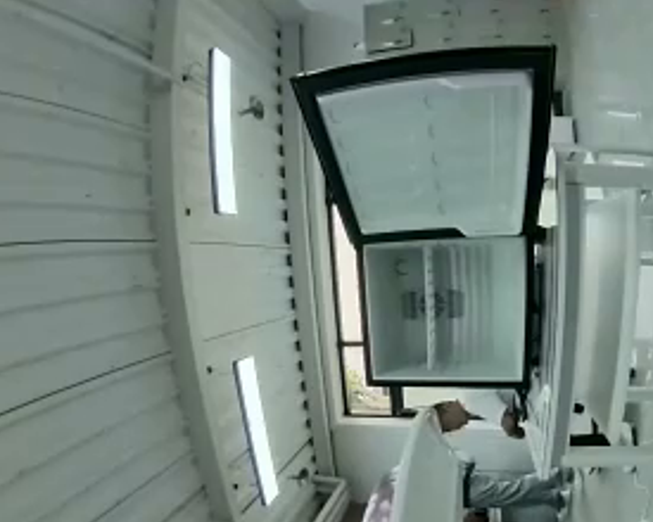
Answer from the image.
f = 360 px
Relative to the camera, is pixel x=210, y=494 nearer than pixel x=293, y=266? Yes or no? Yes
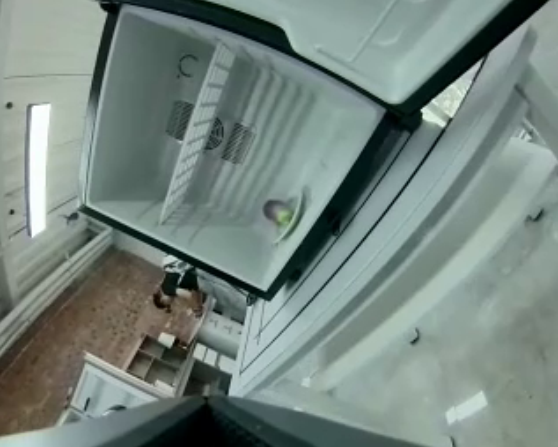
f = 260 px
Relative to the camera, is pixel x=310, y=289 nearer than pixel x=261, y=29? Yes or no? No
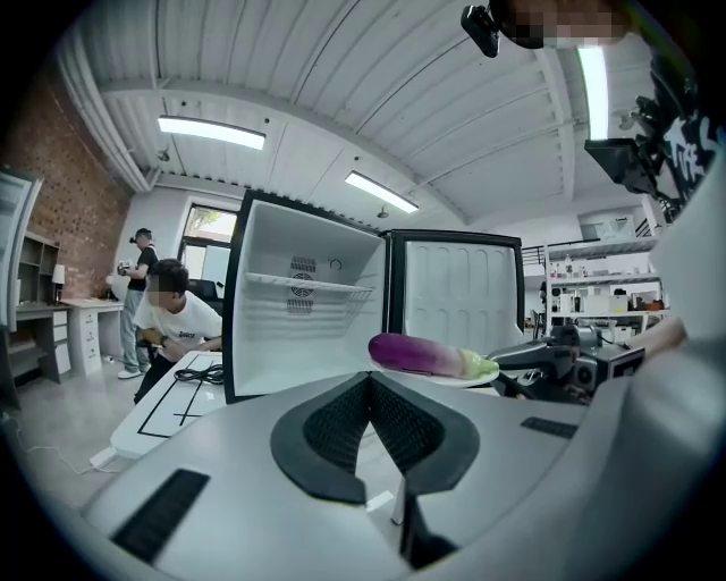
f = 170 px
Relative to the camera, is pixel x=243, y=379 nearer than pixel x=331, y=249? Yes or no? Yes
